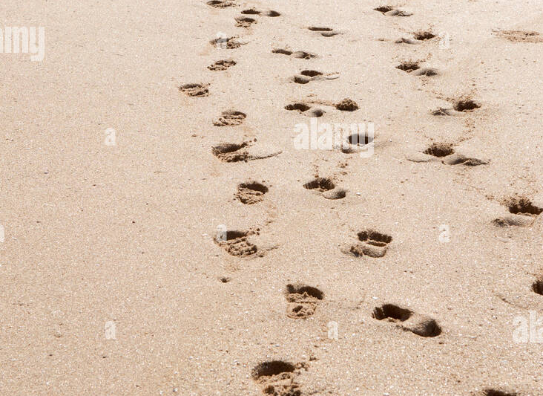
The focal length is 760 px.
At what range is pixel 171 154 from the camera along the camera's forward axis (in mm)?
2985

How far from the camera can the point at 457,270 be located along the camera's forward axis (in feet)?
7.61

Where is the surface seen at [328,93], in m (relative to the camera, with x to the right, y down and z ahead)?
(0.26, -0.46, 3.37)

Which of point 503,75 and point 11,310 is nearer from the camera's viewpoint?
point 11,310

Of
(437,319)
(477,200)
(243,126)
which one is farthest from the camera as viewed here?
(243,126)

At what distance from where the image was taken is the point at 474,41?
3743mm

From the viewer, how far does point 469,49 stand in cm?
368

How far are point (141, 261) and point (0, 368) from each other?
528mm

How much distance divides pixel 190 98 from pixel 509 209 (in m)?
1.50

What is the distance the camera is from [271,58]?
369 cm

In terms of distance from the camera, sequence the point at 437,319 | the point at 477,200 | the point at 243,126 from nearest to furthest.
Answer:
the point at 437,319 < the point at 477,200 < the point at 243,126

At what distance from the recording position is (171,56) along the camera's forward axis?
372 centimetres

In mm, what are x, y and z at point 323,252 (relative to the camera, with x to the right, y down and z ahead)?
(165, 175, 2435)

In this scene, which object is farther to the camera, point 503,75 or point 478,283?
point 503,75

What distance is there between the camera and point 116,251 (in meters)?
2.46

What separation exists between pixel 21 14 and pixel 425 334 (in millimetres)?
2958

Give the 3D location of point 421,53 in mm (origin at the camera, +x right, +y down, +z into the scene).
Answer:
(738, -707, 3688)

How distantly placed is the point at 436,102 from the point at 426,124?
20cm

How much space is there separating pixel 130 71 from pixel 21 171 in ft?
2.95

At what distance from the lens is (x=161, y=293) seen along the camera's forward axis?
2297 millimetres

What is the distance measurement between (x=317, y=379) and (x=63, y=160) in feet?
4.71

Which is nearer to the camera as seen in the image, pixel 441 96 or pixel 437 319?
pixel 437 319

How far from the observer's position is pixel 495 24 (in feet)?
12.8
